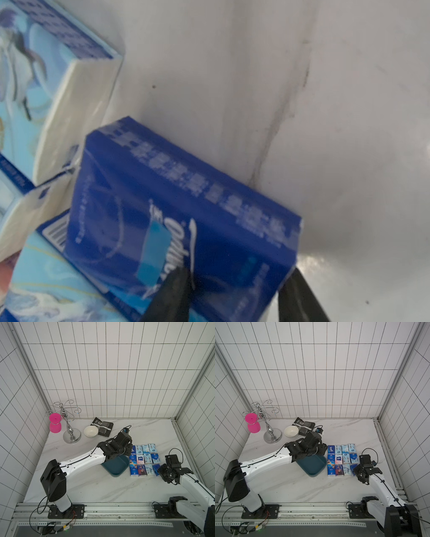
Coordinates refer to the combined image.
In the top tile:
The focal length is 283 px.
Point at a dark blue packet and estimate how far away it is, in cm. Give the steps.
Pixel: (181, 218)
Edges: (75, 187), (271, 300)
Size in pixels = sqrt((271 - 75)**2 + (300 - 187)**2) = 226 px
Real size ~ 6.9 cm
Depth = focal length * real size / size in pixels = 283 * 6.9 / 226 = 8.6 cm
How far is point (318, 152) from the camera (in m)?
0.09
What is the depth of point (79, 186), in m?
0.09
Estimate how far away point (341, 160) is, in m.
0.09
